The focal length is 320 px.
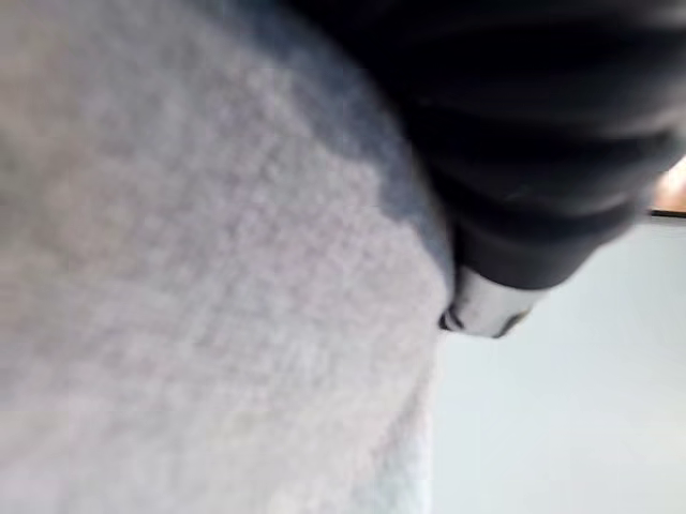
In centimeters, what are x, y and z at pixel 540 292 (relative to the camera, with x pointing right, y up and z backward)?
(3.9, -0.5, -6.7)

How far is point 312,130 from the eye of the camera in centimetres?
4.8

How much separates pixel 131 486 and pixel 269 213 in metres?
0.037

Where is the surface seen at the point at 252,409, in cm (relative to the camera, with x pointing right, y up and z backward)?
(-1.4, -2.1, -4.7)

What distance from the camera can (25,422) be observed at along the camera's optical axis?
0.032 meters

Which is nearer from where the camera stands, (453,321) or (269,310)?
(269,310)

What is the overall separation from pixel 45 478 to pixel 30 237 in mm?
25

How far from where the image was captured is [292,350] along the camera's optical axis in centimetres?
5.0

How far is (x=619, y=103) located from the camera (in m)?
0.041

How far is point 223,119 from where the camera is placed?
43 mm

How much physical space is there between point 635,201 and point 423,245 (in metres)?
0.034

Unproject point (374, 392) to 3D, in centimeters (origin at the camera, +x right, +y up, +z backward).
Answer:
(0.4, -2.4, -6.2)

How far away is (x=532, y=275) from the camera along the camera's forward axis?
0.061 meters

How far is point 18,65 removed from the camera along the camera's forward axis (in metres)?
0.032

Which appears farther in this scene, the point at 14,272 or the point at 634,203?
the point at 634,203

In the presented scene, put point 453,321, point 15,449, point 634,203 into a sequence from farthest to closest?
point 453,321, point 634,203, point 15,449

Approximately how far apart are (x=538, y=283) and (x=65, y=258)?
7.3 cm

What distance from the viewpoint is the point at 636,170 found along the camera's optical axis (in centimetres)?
4.6

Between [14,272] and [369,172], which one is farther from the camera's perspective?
[369,172]

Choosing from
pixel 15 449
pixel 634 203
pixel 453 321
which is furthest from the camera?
pixel 453 321

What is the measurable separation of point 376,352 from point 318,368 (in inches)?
0.51

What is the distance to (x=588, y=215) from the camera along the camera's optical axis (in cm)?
5.2
